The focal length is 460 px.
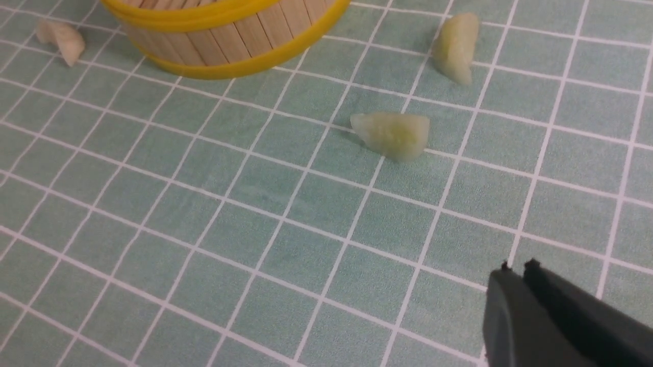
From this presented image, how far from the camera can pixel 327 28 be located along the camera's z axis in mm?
383

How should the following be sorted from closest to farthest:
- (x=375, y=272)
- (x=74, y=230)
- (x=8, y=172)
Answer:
(x=375, y=272) < (x=74, y=230) < (x=8, y=172)

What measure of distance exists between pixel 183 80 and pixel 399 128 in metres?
0.20

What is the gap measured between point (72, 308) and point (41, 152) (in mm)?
151

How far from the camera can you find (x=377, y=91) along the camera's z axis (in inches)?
13.72

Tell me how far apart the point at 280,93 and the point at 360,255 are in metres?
0.15

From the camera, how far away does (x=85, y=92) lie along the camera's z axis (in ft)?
1.36

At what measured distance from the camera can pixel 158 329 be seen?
29.8 cm

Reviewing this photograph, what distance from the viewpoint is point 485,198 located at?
29.3cm

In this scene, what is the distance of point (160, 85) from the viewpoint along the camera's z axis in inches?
15.67

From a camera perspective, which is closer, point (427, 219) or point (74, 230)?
point (427, 219)

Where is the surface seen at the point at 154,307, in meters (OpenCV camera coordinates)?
(-0.120, 0.076, 0.306)

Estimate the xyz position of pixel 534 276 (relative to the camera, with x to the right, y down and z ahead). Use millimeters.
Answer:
(44, 19, 103)

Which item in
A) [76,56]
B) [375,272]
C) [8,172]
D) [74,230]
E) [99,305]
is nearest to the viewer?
[375,272]

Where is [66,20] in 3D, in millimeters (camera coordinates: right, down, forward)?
(-272, -173, 468)

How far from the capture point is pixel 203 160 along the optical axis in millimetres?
352

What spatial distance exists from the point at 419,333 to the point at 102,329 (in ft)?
0.67

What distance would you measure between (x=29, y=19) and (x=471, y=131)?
1.530ft

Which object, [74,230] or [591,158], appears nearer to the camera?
[591,158]

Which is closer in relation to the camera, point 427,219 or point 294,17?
point 427,219

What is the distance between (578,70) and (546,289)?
0.28m

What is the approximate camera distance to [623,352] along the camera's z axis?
0.259ft

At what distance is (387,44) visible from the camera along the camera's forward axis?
1.207ft
